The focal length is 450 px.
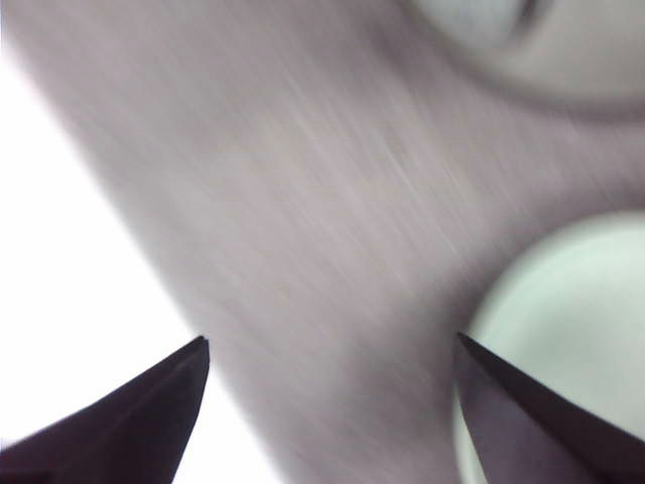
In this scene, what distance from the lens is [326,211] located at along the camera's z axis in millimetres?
262

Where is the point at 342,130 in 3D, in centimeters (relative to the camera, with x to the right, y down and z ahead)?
(0.6, -6.5, 26.8)

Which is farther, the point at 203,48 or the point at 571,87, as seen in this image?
the point at 203,48

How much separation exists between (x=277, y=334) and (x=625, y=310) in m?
0.19

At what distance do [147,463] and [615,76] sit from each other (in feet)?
0.73

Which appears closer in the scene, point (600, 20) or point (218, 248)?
point (600, 20)

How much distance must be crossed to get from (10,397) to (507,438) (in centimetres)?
26.9

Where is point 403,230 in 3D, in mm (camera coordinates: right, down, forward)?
(41, -6, 259)

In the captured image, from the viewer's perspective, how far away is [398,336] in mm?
251

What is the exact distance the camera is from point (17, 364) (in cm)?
25.4

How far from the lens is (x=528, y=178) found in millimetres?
262

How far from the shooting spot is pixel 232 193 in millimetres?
264

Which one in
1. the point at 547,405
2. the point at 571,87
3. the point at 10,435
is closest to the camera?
the point at 547,405

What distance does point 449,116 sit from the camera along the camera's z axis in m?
0.27

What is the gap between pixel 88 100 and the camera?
272 millimetres

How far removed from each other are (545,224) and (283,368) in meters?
0.17

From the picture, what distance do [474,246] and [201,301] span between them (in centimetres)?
15.7

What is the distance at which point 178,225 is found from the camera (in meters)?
0.26

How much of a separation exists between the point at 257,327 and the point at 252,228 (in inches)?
2.20

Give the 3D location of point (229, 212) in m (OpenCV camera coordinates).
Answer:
(-0.059, -0.016, 0.263)

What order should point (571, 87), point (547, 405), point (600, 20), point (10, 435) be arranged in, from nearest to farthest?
1. point (547, 405)
2. point (600, 20)
3. point (571, 87)
4. point (10, 435)

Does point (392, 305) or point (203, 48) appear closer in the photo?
point (392, 305)

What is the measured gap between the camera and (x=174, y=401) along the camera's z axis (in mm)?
100
